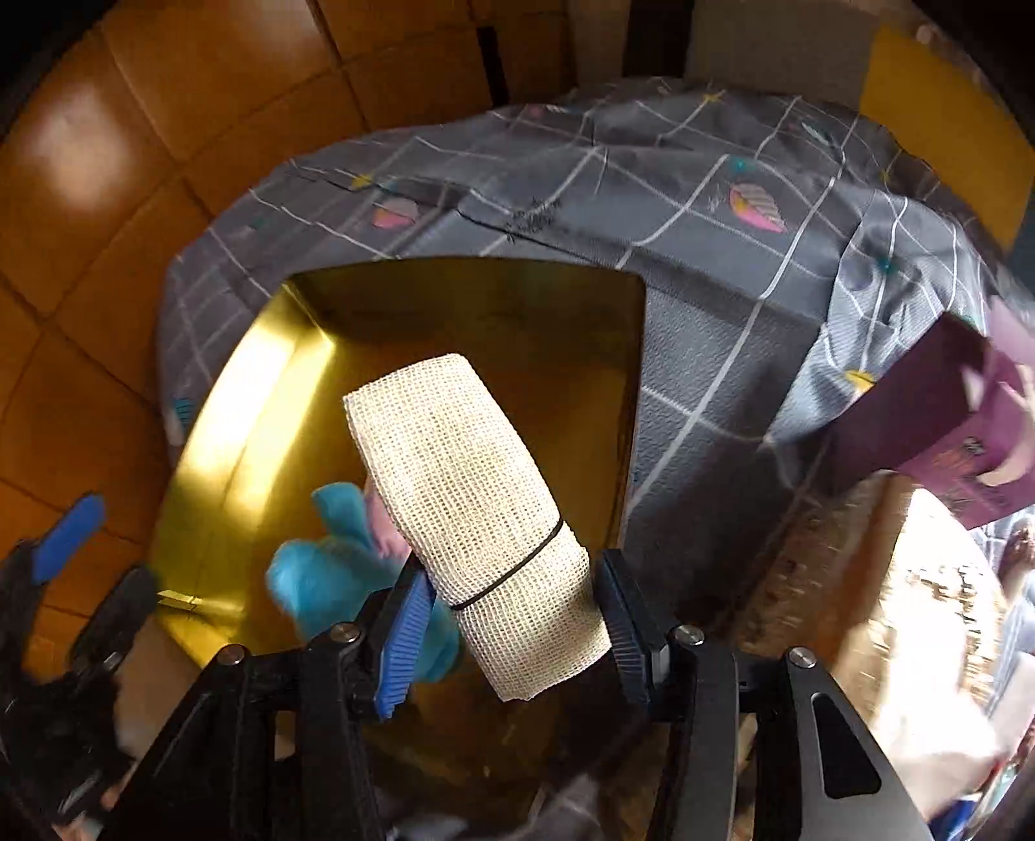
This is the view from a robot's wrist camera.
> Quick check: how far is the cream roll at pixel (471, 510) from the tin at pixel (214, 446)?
24.7 centimetres or so.
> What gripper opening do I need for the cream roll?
Just about 4.1 centimetres.
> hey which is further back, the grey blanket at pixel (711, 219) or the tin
The grey blanket.
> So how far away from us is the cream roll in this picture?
It's about 10.5 centimetres away.
